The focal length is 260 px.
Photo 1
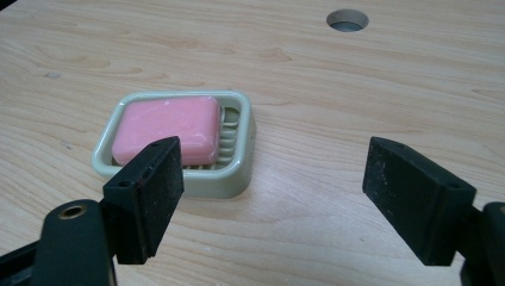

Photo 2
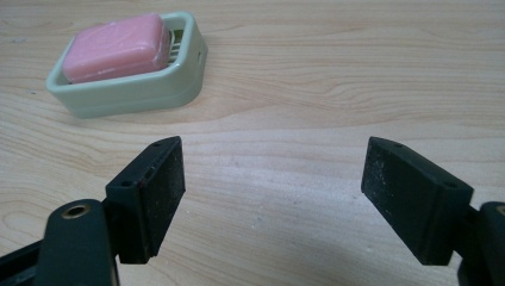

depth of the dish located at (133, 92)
approx. 0.197 meters
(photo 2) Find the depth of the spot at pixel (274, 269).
approx. 0.133 meters
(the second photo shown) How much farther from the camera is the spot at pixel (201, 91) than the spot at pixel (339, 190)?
approx. 0.065 meters
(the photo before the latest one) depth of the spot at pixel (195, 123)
approx. 0.190 meters
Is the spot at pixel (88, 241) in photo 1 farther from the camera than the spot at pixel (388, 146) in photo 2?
no
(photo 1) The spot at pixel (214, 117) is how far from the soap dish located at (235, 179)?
approx. 0.049 meters
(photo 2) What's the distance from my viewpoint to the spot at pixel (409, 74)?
approx. 0.188 meters
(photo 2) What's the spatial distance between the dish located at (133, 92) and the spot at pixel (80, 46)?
approx. 0.058 meters
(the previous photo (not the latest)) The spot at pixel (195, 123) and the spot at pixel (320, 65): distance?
approx. 0.159 meters
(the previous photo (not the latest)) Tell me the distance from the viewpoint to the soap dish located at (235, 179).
approx. 0.186 meters
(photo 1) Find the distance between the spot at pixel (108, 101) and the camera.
approx. 0.279 meters
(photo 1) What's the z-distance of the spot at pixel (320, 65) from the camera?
approx. 0.276 meters
